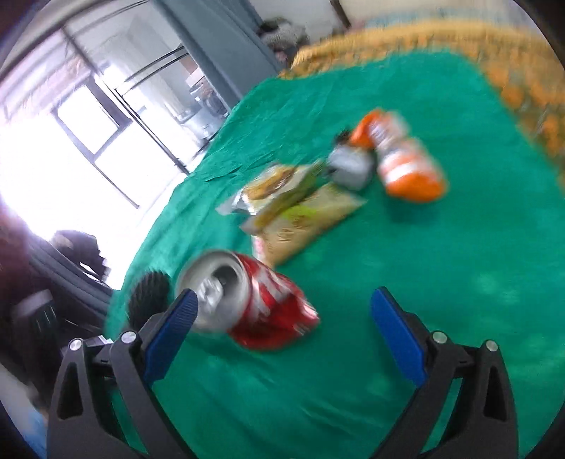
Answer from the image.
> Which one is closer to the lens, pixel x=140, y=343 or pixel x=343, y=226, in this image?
pixel x=140, y=343
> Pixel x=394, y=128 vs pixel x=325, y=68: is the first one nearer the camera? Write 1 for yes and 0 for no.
1
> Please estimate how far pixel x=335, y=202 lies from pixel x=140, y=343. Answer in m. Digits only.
0.153
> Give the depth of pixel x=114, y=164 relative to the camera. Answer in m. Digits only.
2.231
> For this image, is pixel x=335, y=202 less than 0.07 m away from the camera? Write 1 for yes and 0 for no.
0
